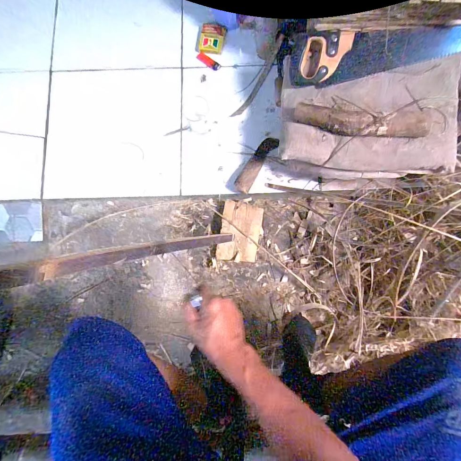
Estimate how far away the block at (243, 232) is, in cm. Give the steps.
Edge pixels: (239, 200), (239, 262)
Physical size ≈ 17.9 cm
Apparent size = 262 - 200 = 62 px
Focal length ≈ 270 px
Depth = focal length * physical size / apparent size = 270 * 17.9 / 62 = 78.0 cm
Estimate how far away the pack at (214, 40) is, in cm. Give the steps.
Edge pixels: (212, 22), (212, 54)
Physical size ≈ 9.5 cm
Apparent size = 54 - 22 = 32 px
Depth = focal length * physical size / apparent size = 270 * 9.5 / 32 = 80.2 cm
